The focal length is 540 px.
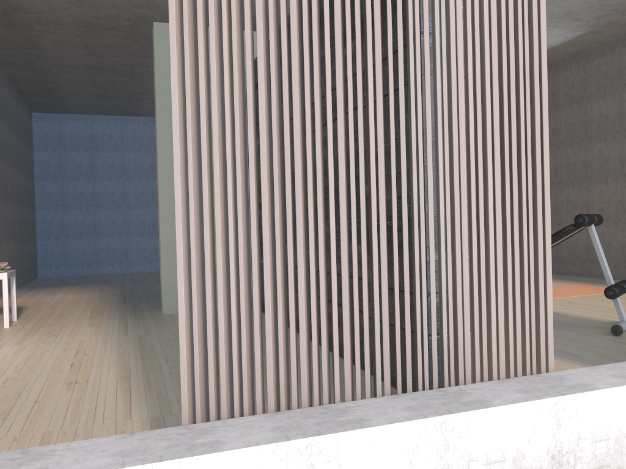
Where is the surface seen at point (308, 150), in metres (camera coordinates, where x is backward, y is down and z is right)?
(-1.38, -0.21, -0.01)

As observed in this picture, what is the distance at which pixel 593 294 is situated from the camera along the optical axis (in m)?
5.15

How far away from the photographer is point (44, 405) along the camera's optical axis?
2259 mm

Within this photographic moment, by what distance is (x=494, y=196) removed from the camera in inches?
62.3

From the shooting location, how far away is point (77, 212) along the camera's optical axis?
929 cm

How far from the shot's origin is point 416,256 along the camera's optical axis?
1.48 metres

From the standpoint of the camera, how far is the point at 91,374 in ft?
8.98

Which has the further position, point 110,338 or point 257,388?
point 110,338

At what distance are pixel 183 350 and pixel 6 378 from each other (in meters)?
1.94

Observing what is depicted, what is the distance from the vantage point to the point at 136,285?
7.27 m

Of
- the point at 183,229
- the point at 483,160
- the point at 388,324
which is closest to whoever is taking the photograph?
the point at 183,229

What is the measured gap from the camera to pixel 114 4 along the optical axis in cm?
487

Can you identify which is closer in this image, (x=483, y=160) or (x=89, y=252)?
(x=483, y=160)

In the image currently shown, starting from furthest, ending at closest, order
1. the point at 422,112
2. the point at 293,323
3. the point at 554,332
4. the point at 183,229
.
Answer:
the point at 554,332 → the point at 422,112 → the point at 293,323 → the point at 183,229

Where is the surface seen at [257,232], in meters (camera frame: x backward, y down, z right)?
(-1.35, -0.01, -0.14)

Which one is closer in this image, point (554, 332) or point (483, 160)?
point (483, 160)

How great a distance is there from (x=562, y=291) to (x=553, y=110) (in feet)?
9.42

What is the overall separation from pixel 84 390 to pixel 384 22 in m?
2.12

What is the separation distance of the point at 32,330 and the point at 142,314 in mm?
903

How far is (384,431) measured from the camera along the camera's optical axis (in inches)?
48.1

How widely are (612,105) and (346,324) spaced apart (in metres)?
6.14

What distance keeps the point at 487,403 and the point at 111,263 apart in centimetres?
903

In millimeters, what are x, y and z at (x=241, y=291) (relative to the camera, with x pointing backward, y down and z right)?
(-1324, 140, -175)
